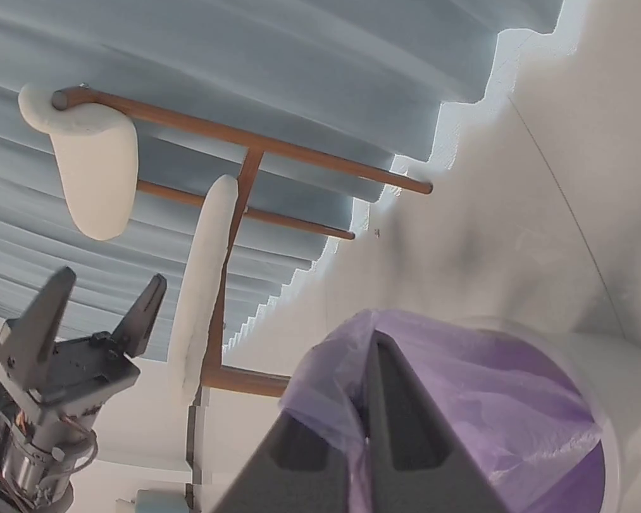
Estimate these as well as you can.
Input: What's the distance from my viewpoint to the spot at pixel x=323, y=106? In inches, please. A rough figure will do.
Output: Roughly 22 inches.
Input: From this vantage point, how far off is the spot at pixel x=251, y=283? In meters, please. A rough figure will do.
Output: The spot at pixel x=251, y=283 sits about 1.38 meters away.
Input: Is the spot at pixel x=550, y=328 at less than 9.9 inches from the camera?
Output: no
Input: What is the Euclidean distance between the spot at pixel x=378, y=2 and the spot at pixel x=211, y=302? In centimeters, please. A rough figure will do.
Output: Around 49 centimeters, point to point.
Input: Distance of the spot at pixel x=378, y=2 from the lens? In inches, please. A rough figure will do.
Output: 16 inches from the camera.
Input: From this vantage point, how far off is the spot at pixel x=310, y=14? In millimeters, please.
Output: Close to 394 millimeters.
